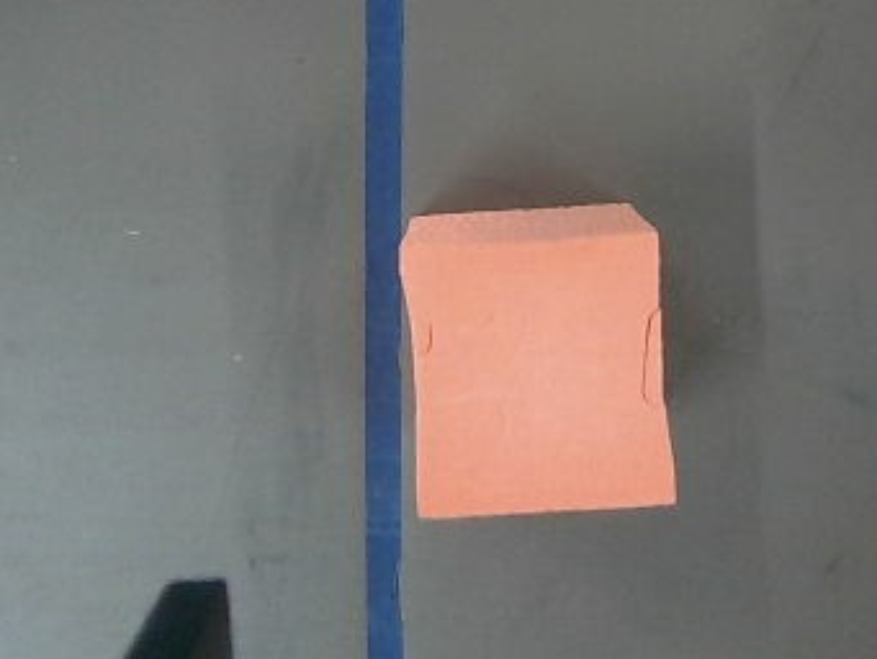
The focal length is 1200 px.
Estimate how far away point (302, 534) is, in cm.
32.9
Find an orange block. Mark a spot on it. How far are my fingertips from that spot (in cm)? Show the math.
Where the fingertips would meet: at (588, 602), depth ~ 16.0 cm
Orange block: at (531, 302), depth ~ 26.7 cm
Ahead = object depth - fingertip depth = 26.7 - 16.0 = 10.7 cm
Right of the fingertips ~ -0.5 cm
Down from the fingertips ~ -2.9 cm
Straight-line distance = sqrt(ahead**2 + right**2 + down**2) = sqrt(10.7**2 + (-0.5)**2 + (-2.9)**2) = 11.1 cm
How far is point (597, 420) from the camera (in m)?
0.268
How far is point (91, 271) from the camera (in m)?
0.323
